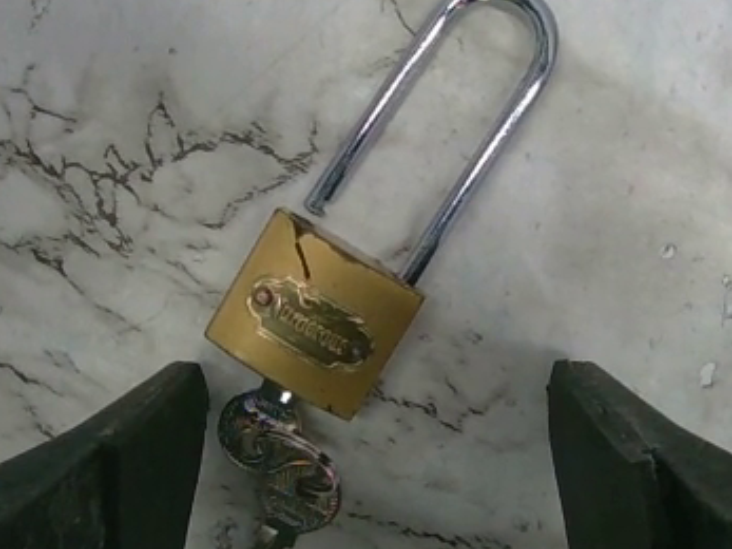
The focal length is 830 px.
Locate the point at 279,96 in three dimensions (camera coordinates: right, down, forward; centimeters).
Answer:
(-1.5, -3.2, 15.0)

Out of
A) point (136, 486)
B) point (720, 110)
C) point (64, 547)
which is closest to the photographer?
point (64, 547)

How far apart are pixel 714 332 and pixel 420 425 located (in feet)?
0.184

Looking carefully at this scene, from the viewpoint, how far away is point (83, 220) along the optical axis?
0.510 feet

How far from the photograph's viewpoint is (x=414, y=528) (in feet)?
0.508

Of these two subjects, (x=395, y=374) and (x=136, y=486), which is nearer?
(x=136, y=486)

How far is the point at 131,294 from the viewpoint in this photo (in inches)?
6.13

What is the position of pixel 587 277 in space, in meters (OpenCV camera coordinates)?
(0.040, 0.001, 0.148)

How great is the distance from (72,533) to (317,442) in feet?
0.225

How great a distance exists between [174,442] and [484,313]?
5.8cm

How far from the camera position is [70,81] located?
0.503ft

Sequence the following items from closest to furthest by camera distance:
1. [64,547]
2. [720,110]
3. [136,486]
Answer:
[64,547]
[136,486]
[720,110]

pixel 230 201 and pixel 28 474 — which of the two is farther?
pixel 230 201

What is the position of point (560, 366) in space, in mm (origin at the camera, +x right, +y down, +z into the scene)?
(34, 16, 142)

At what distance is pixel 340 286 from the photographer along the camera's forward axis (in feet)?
0.462

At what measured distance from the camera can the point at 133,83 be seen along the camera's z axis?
15.2cm

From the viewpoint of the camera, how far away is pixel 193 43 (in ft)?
0.495

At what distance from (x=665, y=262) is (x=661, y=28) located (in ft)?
0.136

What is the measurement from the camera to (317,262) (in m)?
0.141

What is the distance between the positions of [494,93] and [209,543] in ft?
0.324

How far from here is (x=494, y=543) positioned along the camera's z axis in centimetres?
15.4

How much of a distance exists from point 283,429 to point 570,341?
55mm

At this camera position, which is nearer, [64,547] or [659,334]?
[64,547]
